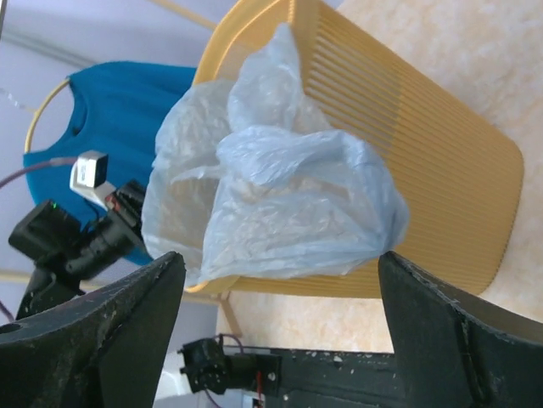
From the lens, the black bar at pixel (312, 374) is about 57.7 cm away.
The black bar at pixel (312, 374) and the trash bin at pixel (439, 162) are 42.2 cm apart.
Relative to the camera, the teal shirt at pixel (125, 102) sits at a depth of 74.9 cm.
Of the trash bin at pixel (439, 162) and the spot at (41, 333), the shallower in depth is the spot at (41, 333).
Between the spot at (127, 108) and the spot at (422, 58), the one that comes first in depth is the spot at (422, 58).
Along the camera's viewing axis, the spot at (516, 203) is 35.7 cm out.
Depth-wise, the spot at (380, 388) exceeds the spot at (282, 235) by 30.9 cm.
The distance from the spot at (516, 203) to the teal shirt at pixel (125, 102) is 69.7 cm.
